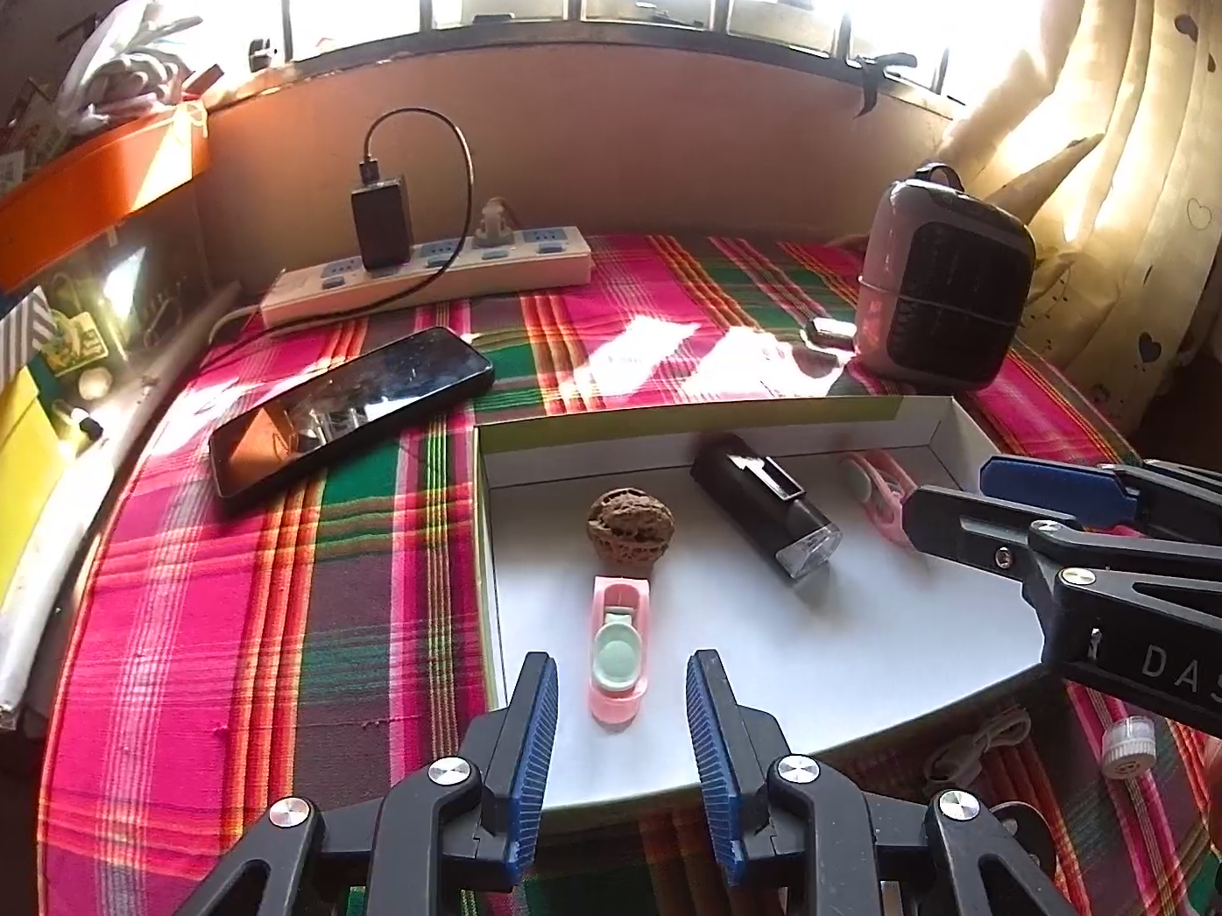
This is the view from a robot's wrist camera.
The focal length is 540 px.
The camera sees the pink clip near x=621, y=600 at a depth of 0.18 m.
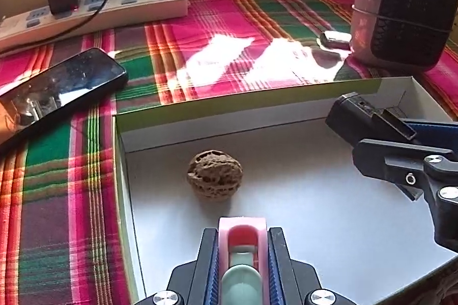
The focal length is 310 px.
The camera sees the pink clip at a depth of 0.11 m.
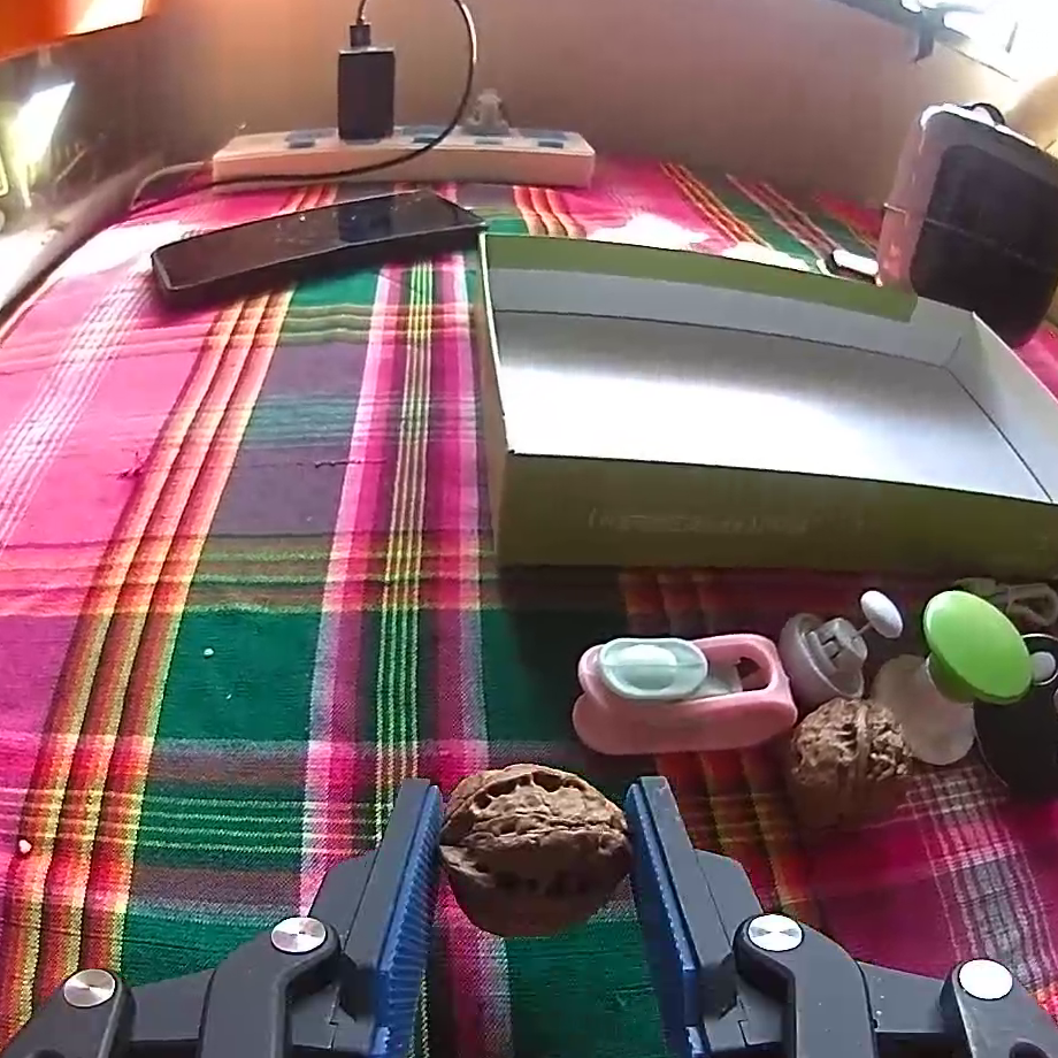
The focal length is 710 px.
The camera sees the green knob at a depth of 0.14 m.
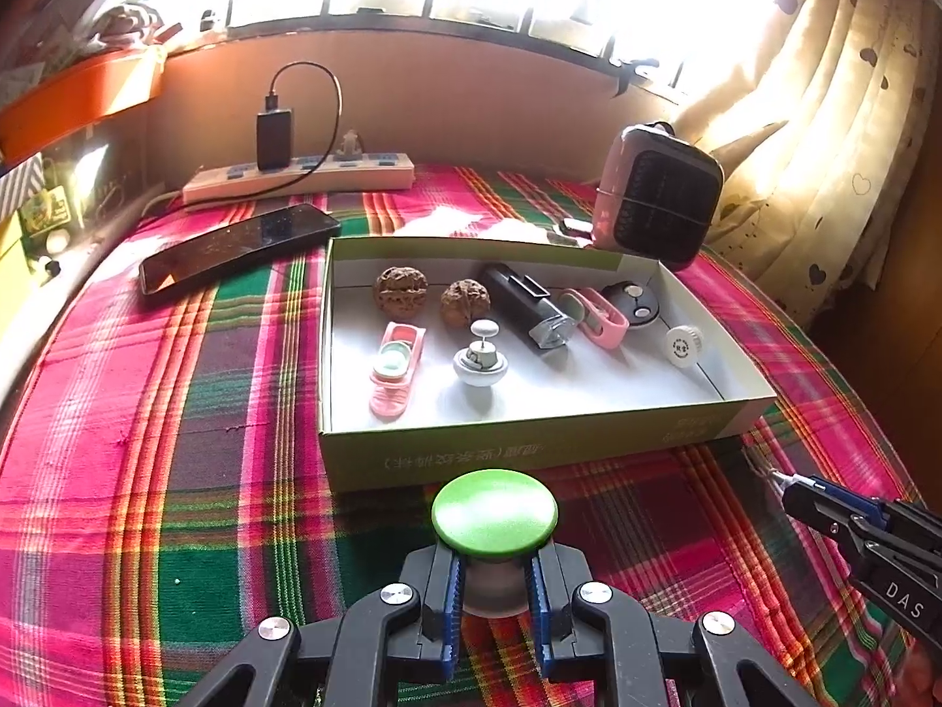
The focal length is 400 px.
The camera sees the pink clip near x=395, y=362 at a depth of 0.16 m.
